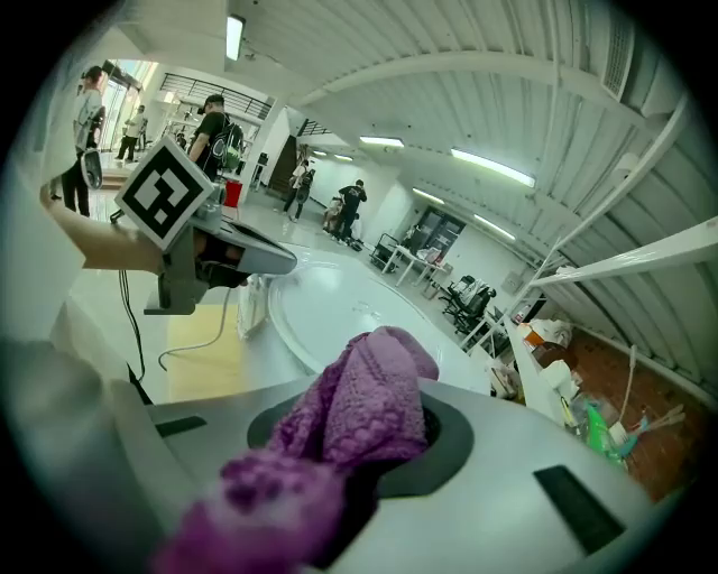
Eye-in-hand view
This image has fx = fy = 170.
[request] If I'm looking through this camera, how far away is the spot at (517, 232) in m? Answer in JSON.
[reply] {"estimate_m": 3.26}
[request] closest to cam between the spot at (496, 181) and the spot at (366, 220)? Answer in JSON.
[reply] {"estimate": "spot at (496, 181)"}
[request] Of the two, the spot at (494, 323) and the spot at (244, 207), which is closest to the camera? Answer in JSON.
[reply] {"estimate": "spot at (494, 323)"}
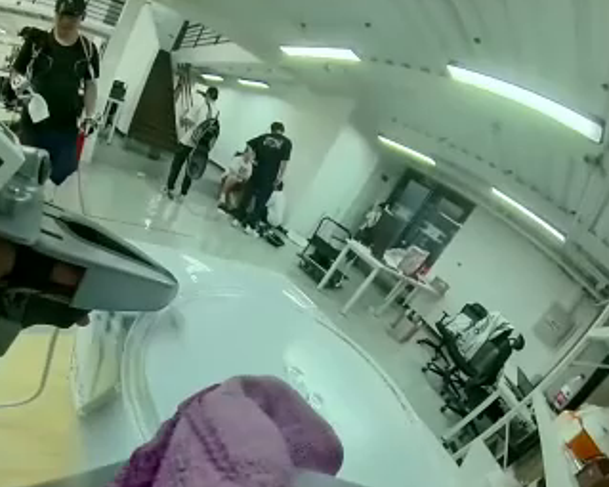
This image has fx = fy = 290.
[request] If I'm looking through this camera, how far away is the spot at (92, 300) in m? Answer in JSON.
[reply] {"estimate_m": 0.14}
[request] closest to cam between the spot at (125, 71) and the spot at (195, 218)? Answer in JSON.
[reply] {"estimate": "spot at (195, 218)"}
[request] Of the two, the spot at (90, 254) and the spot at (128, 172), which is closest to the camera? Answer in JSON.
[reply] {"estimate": "spot at (90, 254)"}
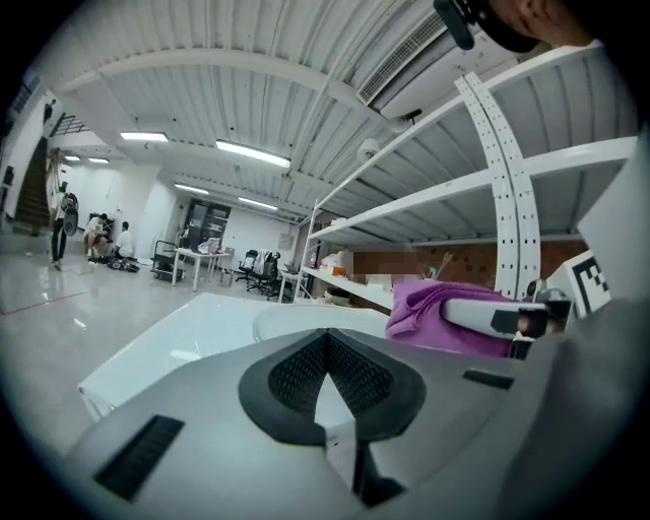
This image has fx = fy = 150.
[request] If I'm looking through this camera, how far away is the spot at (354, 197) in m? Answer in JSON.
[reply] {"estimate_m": 1.54}
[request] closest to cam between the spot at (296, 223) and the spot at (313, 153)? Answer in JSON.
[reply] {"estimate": "spot at (313, 153)"}
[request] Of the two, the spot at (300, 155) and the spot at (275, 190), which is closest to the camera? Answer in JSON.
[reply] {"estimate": "spot at (300, 155)"}
